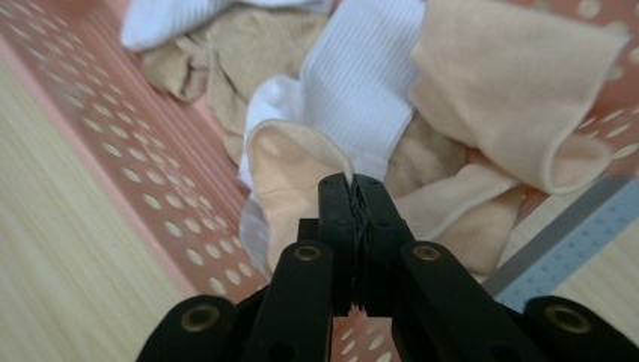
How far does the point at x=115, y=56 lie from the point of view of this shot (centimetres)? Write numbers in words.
Twenty-two centimetres.
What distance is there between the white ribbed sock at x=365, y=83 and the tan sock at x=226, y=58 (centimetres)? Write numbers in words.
Eight centimetres.
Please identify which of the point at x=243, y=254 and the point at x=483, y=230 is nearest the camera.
The point at x=483, y=230.
